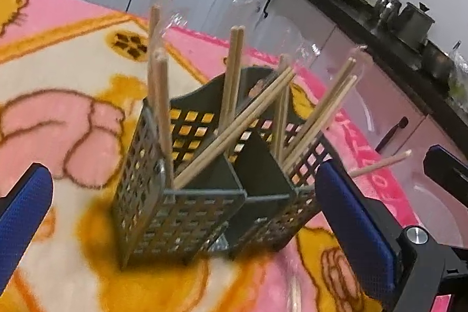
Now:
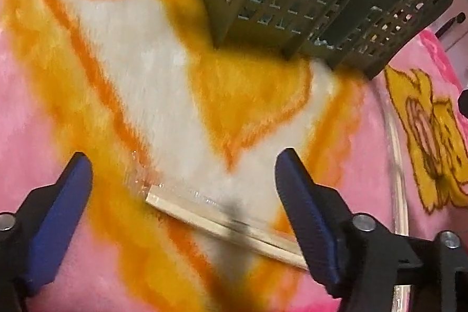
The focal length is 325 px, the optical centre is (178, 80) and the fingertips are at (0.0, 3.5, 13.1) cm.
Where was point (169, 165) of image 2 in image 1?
out of view
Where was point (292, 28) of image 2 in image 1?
[184, 248]
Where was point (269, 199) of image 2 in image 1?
out of view
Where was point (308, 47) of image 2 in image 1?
[205, 252]
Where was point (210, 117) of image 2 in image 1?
out of view
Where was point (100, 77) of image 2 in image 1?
[36, 307]
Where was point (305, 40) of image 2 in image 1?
[199, 251]
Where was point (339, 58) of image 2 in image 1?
[239, 249]
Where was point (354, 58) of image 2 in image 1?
[255, 244]
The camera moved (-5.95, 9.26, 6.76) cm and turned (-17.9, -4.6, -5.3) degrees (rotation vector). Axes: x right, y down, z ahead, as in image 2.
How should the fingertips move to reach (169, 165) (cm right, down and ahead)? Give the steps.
In image 1: out of view, so can't triangulate
Depth ≈ 14.1 cm
Right of the camera = (x - centre x) * depth / focal length = (169 - 178) * 14.1 / 325 = -0.4 cm
Down from the camera = (y - centre y) * depth / focal length = (165 - 80) * 14.1 / 325 = 3.7 cm
Offset = (right, down, depth) - fingertips = (-0.4, 3.7, 14.1) - (0.0, 3.5, 13.1) = (-0.4, 0.2, 1.0) cm
Between the fingers? maybe
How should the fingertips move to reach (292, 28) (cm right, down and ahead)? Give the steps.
In image 1: (184, 248)
Lens distortion: too large to triangulate
Depth ≈ 20.3 cm
Right of the camera ≈ 7.5 cm
Down from the camera ≈ -3.4 cm
Offset = (right, down, depth) - fingertips = (7.5, -3.4, 20.3) - (0.0, 3.5, 13.1) = (7.5, -6.9, 7.2) cm
Between the fingers? no
